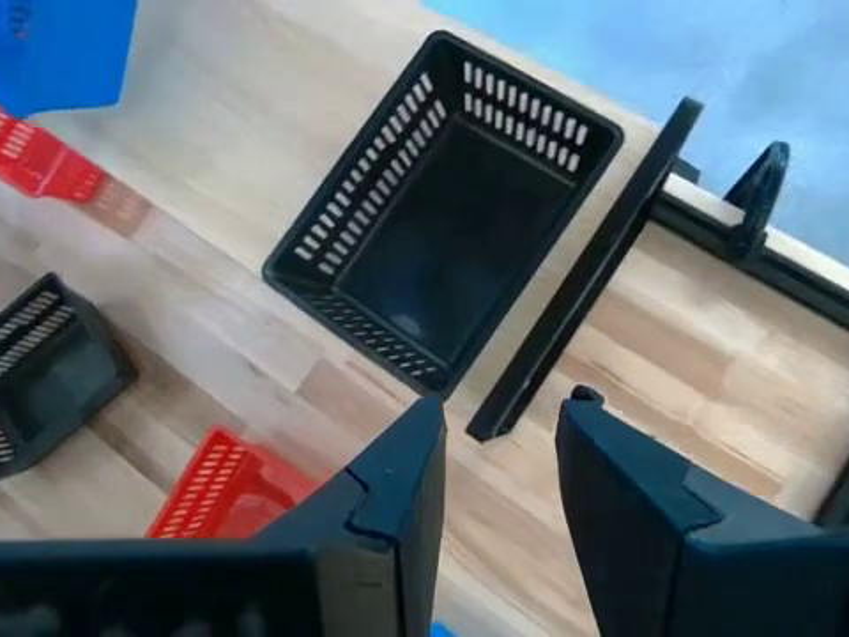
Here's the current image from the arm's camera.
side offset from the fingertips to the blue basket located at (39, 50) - 240 millimetres left
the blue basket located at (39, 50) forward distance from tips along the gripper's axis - 254 millimetres
